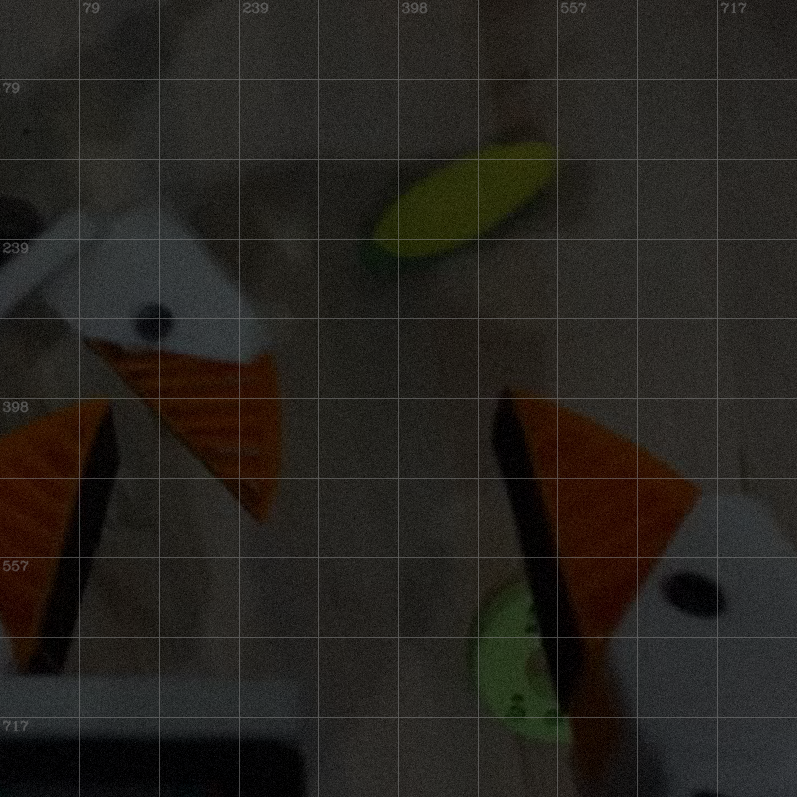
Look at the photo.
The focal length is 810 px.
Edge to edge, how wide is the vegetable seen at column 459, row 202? Around 0.035 meters.
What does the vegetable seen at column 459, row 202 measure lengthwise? Around 0.095 meters.
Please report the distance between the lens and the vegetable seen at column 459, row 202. Around 0.345 meters.
